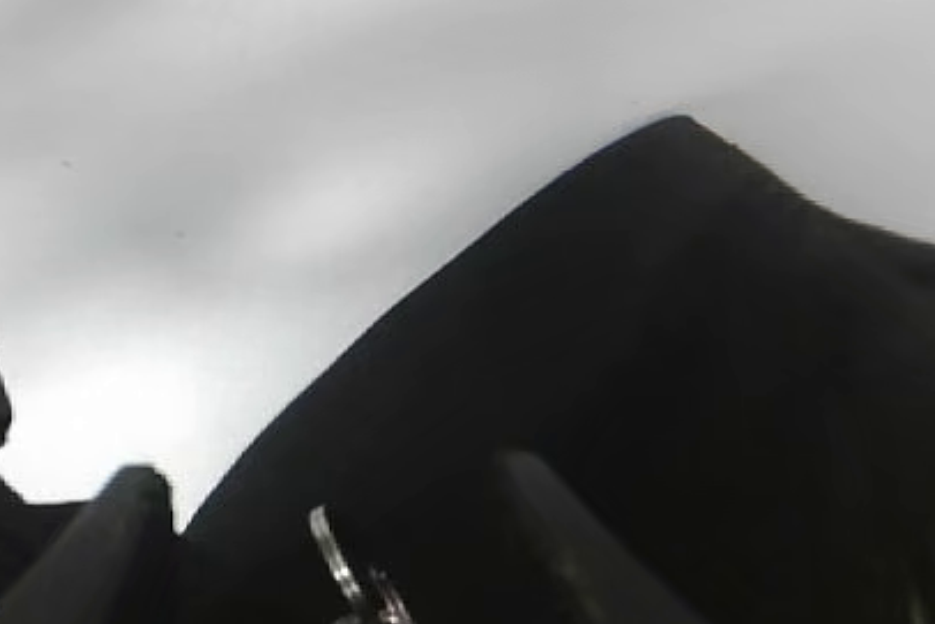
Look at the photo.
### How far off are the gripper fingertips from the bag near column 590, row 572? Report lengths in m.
Around 0.036 m to the bag.

